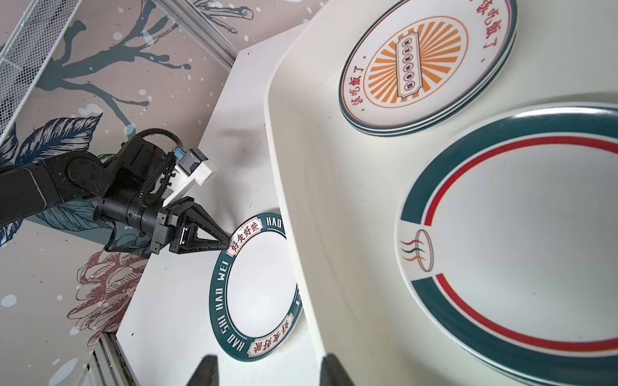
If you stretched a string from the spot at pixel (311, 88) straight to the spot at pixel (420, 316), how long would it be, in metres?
Roughly 0.307 m

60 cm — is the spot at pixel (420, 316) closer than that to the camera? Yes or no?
Yes

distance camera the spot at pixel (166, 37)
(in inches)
Roughly 26.0 in

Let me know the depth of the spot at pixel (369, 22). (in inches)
Roughly 15.9 in

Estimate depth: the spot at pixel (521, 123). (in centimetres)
Roughly 25.6 cm

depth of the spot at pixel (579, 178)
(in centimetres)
Roughly 23.5 cm

